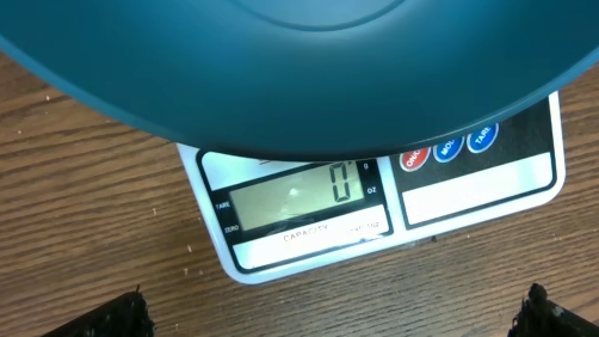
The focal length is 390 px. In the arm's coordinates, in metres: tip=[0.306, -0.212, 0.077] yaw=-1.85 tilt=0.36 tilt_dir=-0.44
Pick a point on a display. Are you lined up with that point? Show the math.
Display: at (322, 188)
Spot straight below the gripper: (329, 243)
Gap right in the picture ≈ -0.003 m
Gap up in the picture ≈ 0.024 m
Picture right, in the arm's axes = (cos(yaw), sin(yaw)) = (cos(-1.85), sin(-1.85)) = (-0.276, -0.961)
Picture up, in the arm's axes = (-sin(yaw), cos(yaw)) = (0.961, -0.276)
Move = gap right * picture right + gap up * picture up = -0.003 * (-0.276, -0.961) + 0.024 * (0.961, -0.276) = (0.024, -0.004) m
Target = tip + move = (0.306, -0.212) + (0.024, -0.004) = (0.330, -0.216) m
Length of the move = sqrt(0.024^2 + (-0.004)^2) = 0.024 m
Lined up (within 0.02 m)? 0.024 >= 0.02, so no
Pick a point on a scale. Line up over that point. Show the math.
Scale: at (298, 215)
Spot straight below the gripper: (329, 243)
Gap right in the picture ≈ -0.013 m
Gap up in the picture ≈ 0.012 m
Picture right, in the arm's axes = (cos(yaw), sin(yaw)) = (cos(-1.85), sin(-1.85)) = (-0.276, -0.961)
Picture up, in the arm's axes = (-sin(yaw), cos(yaw)) = (0.961, -0.276)
Move = gap right * picture right + gap up * picture up = -0.013 * (-0.276, -0.961) + 0.012 * (0.961, -0.276) = (0.015, 0.009) m
Target = tip + move = (0.306, -0.212) + (0.015, 0.009) = (0.321, -0.203) m
Length of the move = sqrt(0.015^2 + 0.009^2) = 0.017 m
Lined up already (within 0.02 m)? 0.017 < 0.02, so yes
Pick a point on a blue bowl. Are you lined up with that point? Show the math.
Blue bowl: at (266, 60)
Spot straight below the gripper: (329, 243)
Gap right in the picture ≈ -0.022 m
Gap up in the picture ≈ 0.070 m
Picture right, in the arm's axes = (cos(yaw), sin(yaw)) = (cos(-1.85), sin(-1.85)) = (-0.276, -0.961)
Picture up, in the arm's axes = (-sin(yaw), cos(yaw)) = (0.961, -0.276)
Move = gap right * picture right + gap up * picture up = -0.022 * (-0.276, -0.961) + 0.070 * (0.961, -0.276) = (0.073, 0.002) m
Target = tip + move = (0.306, -0.212) + (0.073, 0.002) = (0.379, -0.210) m
Length of the move = sqrt(0.073^2 + 0.002^2) = 0.073 m
Lined up (within 0.02 m)? 0.073 >= 0.02, so no
